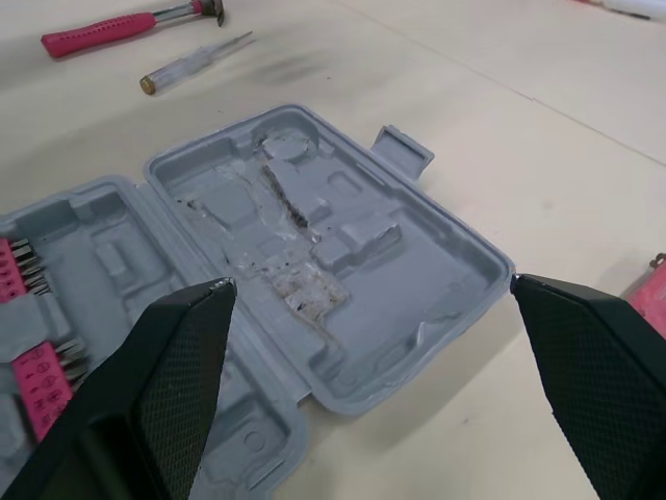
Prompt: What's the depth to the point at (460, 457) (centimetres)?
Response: Its depth is about 16.4 centimetres.

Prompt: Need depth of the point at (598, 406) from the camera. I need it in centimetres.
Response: Close to 7.0 centimetres.

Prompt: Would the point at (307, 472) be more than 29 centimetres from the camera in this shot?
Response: nope

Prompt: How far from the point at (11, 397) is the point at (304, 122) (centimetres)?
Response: Roughly 22.4 centimetres.

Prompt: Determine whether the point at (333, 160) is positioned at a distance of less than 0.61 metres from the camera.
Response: yep

